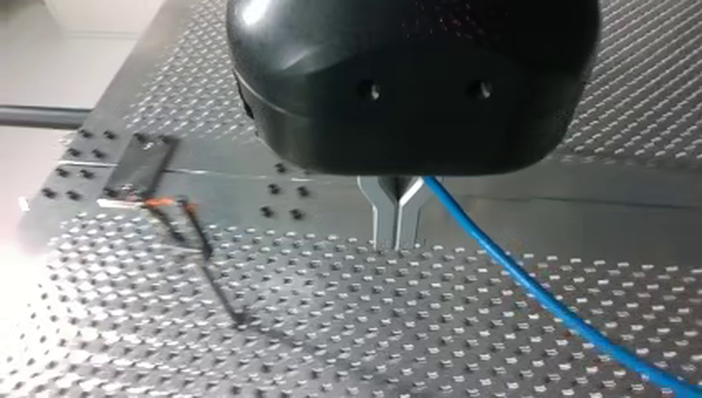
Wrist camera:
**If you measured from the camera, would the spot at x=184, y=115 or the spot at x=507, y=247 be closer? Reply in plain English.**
Looking at the spot at x=184, y=115 and the spot at x=507, y=247, what sits nearer the lens is the spot at x=507, y=247.

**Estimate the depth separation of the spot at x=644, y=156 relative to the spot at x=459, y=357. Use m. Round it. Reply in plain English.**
Behind the spot at x=459, y=357, at a greater camera distance, sits the spot at x=644, y=156, by 0.11 m.

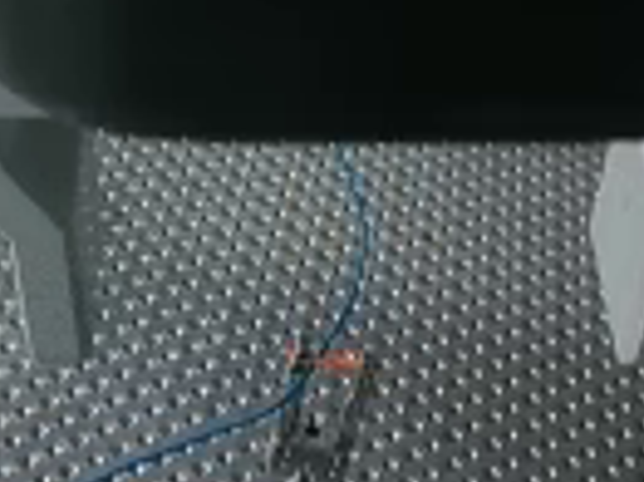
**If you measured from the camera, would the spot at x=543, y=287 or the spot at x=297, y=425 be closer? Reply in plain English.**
Looking at the spot at x=543, y=287 and the spot at x=297, y=425, what sits nearer the lens is the spot at x=297, y=425.

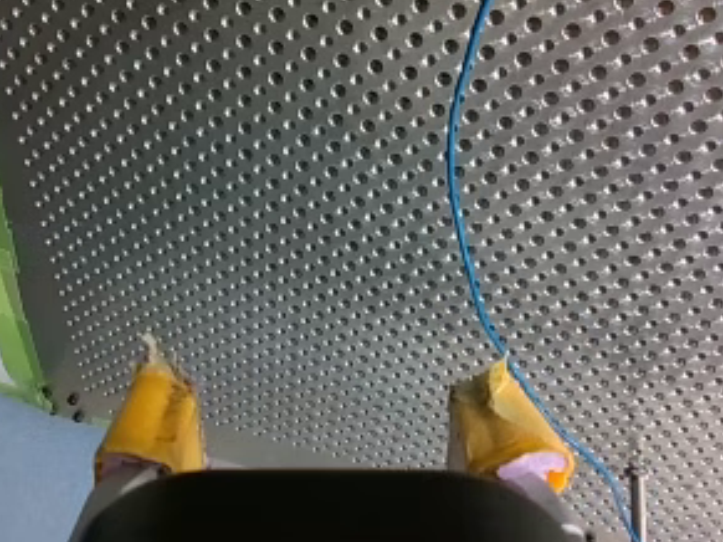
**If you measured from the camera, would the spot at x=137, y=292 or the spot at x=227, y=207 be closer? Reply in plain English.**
Looking at the spot at x=137, y=292 and the spot at x=227, y=207, what sits nearer the lens is the spot at x=227, y=207.

